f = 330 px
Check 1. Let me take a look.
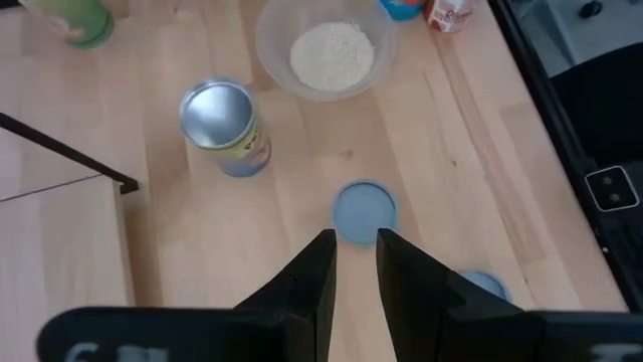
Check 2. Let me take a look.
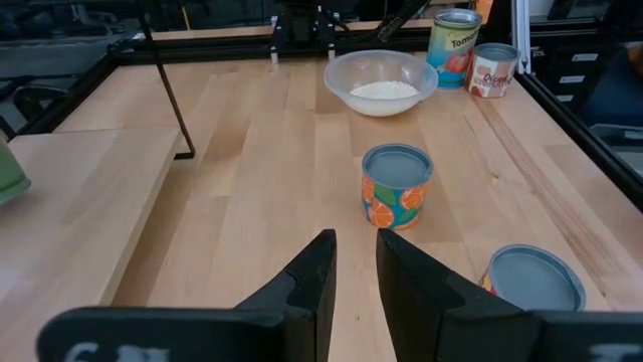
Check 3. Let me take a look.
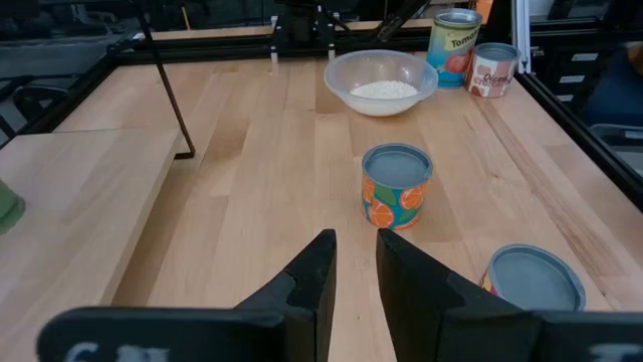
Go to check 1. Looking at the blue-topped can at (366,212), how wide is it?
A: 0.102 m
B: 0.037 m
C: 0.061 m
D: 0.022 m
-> C: 0.061 m
